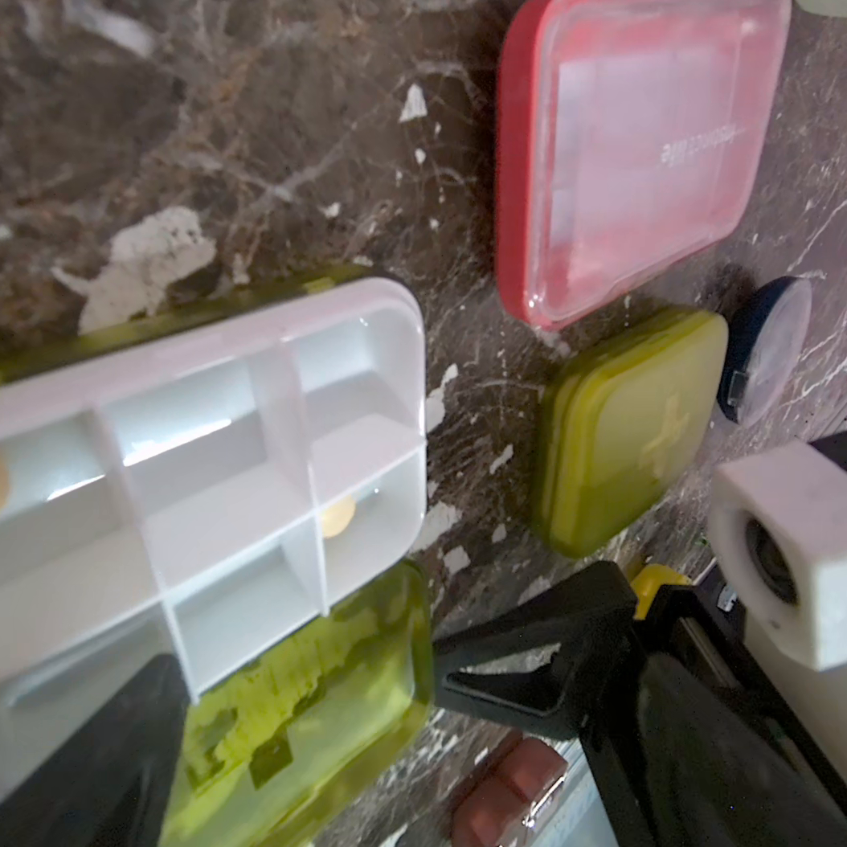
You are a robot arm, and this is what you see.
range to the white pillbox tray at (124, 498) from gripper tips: 2.2in
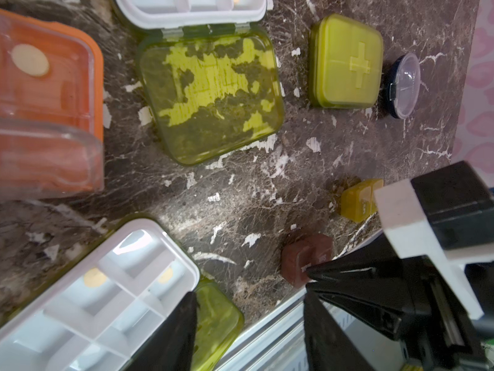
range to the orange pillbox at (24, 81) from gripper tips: 5.2in
